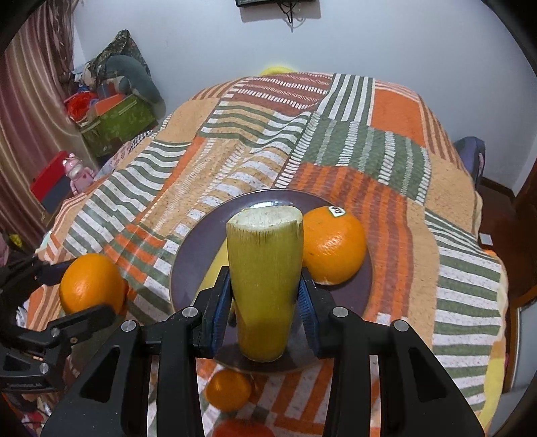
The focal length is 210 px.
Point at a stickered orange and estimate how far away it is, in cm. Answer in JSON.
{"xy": [332, 245], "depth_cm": 14.7}
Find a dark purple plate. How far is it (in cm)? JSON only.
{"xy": [191, 255], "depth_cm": 20.5}
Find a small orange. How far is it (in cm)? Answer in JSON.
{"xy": [228, 390], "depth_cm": 10.9}
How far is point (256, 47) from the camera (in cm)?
82.6
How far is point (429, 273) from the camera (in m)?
0.154
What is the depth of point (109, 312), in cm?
9.9
